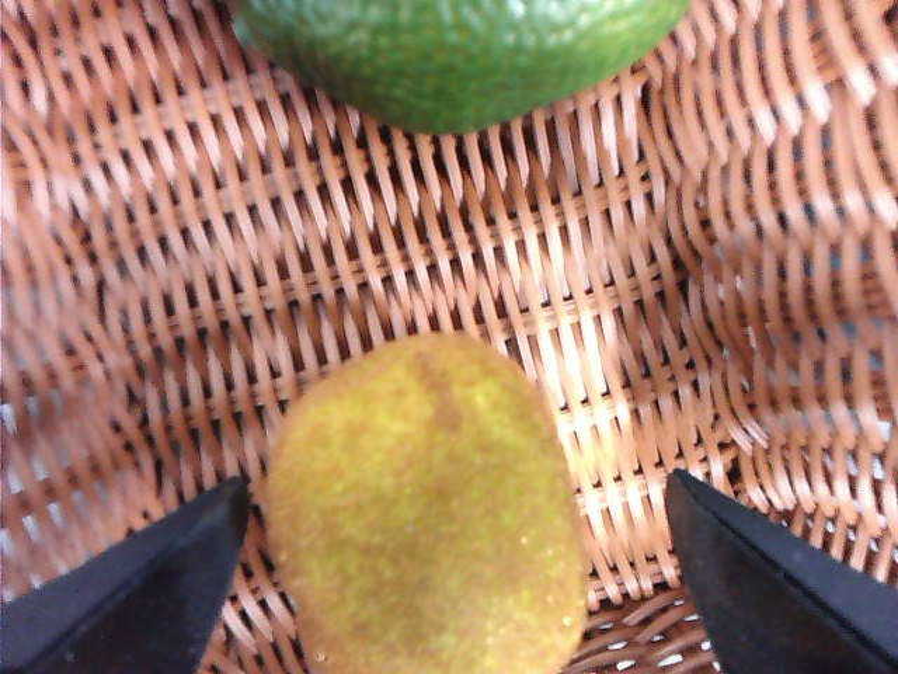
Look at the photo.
Measuring distance in pixels from the image's bottom edge, which of the green fruit at (456,48) or the golden oval fruit is farther?
=> The green fruit
Reading the image from its top edge downward, does the green fruit at (456,48) come after the golden oval fruit?
=> No
